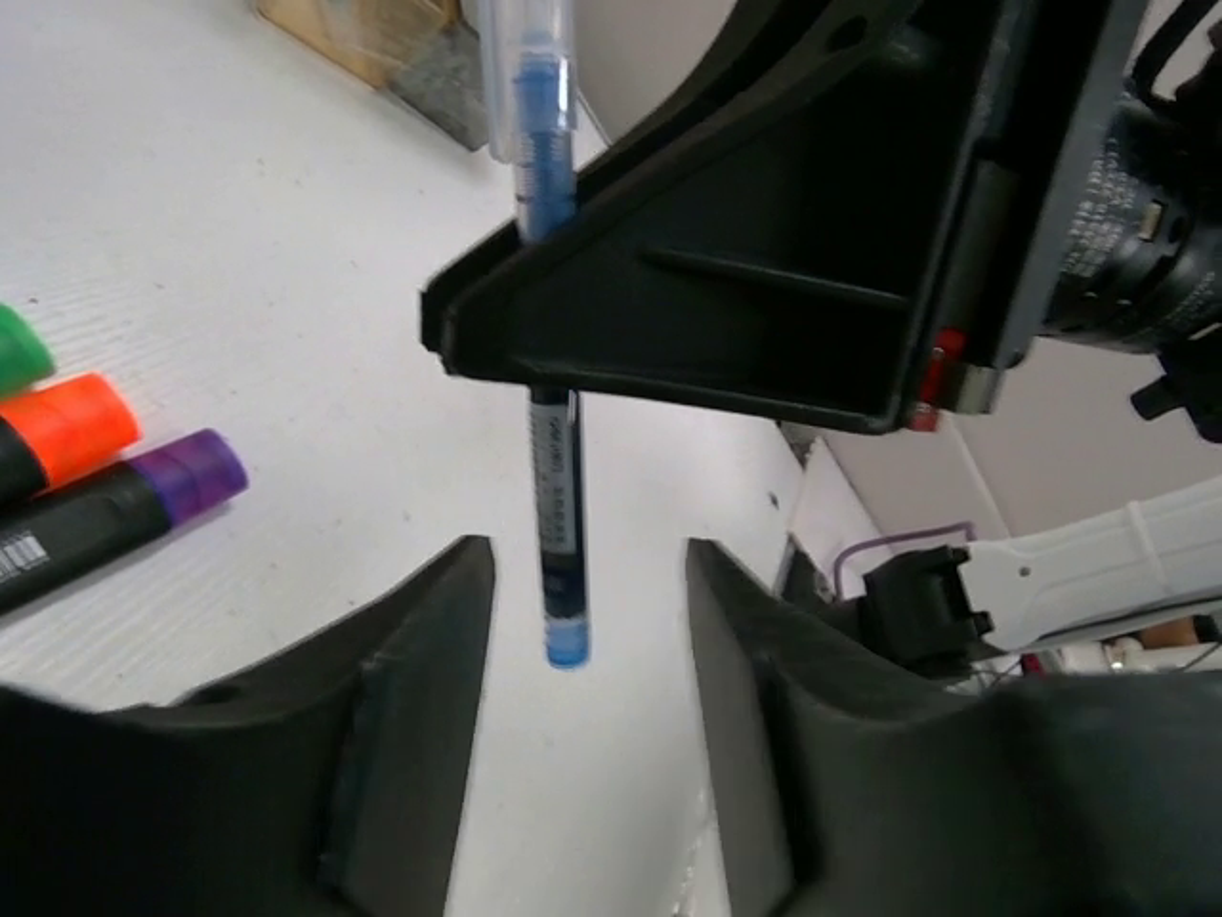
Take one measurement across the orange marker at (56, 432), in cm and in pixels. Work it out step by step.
Physical size: about 2.8 cm
Edge pixels: (41, 390), (73, 477)
Size in the image = sqrt((73 - 41)^2 + (477 - 390)^2) = 93 px
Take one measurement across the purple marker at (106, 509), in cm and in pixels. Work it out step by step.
Physical size: about 2.6 cm
Edge pixels: (91, 476), (128, 553)
Size in the image = sqrt((128 - 91)^2 + (553 - 476)^2) = 85 px
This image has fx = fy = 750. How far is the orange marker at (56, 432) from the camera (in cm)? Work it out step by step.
Distance = focal length * physical size / size in the image = 750 * 2.8 / 93 = 22.6 cm
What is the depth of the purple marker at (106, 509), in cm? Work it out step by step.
Distance = focal length * physical size / size in the image = 750 * 2.6 / 85 = 22.9 cm
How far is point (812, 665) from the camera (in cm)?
8.2
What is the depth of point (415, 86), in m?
0.427
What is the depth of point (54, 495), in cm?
21.8
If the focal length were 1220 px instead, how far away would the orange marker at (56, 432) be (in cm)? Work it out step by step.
Distance = focal length * physical size / size in the image = 1220 * 2.8 / 93 = 36.7 cm
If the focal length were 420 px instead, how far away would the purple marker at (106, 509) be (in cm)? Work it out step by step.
Distance = focal length * physical size / size in the image = 420 * 2.6 / 85 = 12.8 cm
